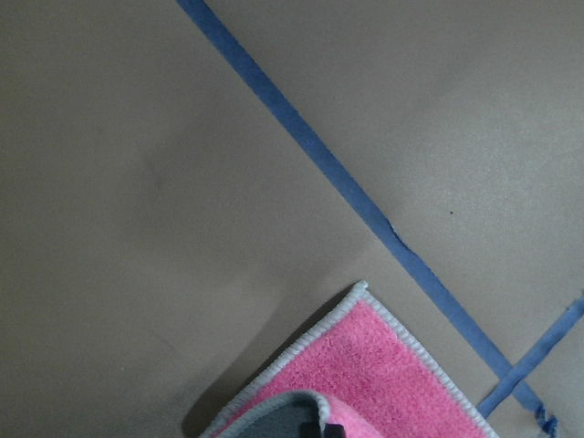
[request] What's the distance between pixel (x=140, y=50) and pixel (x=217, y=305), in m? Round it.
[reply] about 0.12m
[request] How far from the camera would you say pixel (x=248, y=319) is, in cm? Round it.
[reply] about 20cm
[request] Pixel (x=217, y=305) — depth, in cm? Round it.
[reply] about 20cm
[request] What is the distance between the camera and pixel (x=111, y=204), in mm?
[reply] about 194mm
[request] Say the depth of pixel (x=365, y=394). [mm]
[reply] about 212mm
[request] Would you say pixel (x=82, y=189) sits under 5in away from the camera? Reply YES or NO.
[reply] NO
